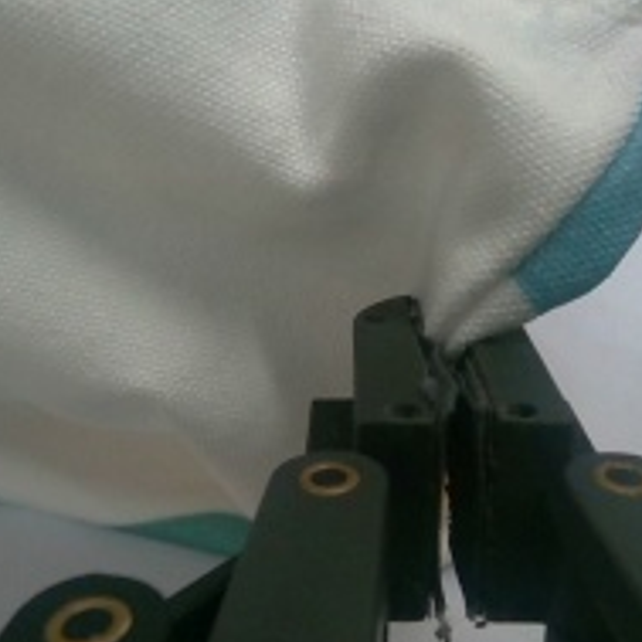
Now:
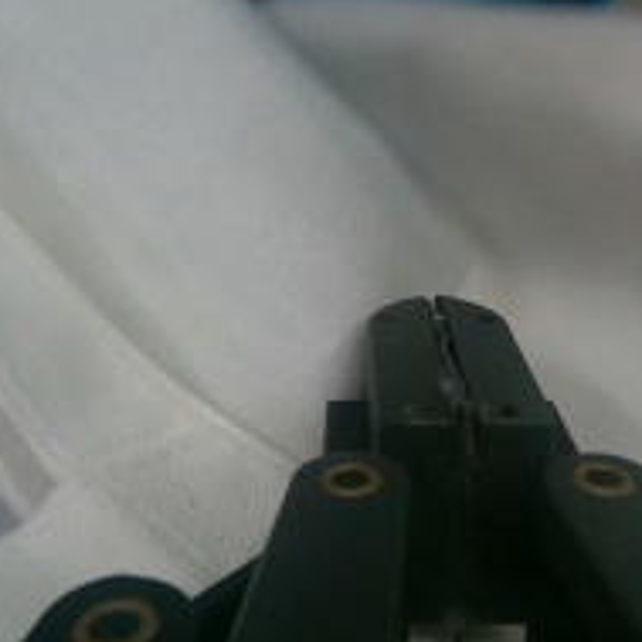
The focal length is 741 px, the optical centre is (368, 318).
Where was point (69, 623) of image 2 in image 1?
on the gripper
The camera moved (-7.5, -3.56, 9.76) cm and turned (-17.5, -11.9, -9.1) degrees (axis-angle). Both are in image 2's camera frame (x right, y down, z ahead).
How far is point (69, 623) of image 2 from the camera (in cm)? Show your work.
Match in image 1: it moves with the camera, so can't triangulate
Depth ≈ 5.7 cm
